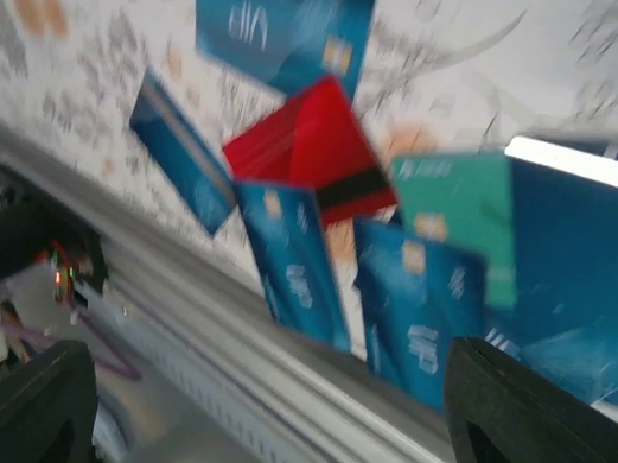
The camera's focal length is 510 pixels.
**Question:** Going straight to the teal card near (454, 214) from the red card near (312, 148), does the wrist move toward the image's right or left side?
1) left 2) right
**Answer:** 2

**Question:** Moving a pointer rightward across the image, is the teal card near (454, 214) reached after the red card near (312, 148)?
1) no 2) yes
**Answer:** 2

